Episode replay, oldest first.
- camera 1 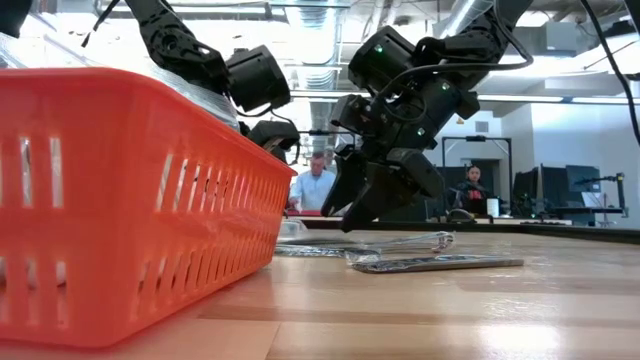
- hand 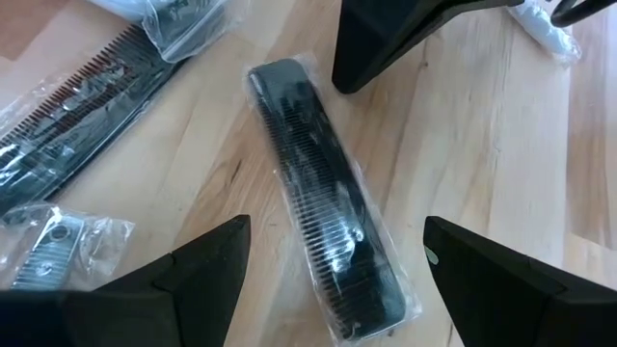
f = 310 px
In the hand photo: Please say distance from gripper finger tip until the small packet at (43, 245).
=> 4.1 in.
